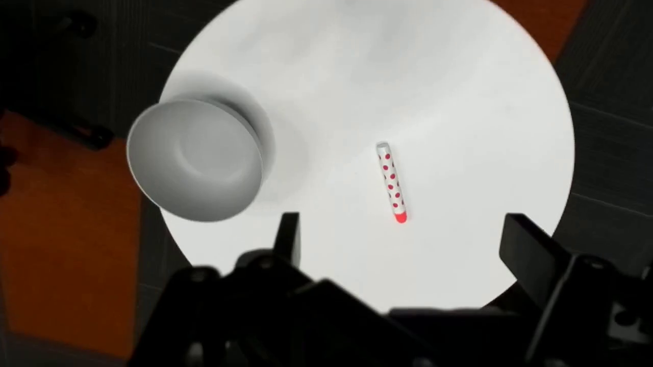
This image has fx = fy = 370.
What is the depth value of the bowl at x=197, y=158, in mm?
538 millimeters
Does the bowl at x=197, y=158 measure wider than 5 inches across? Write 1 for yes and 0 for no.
1
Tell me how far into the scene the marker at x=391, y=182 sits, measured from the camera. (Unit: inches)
21.0 inches
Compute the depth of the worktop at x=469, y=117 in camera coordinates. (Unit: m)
0.493 meters
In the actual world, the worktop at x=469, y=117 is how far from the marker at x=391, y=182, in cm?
13.5 centimeters
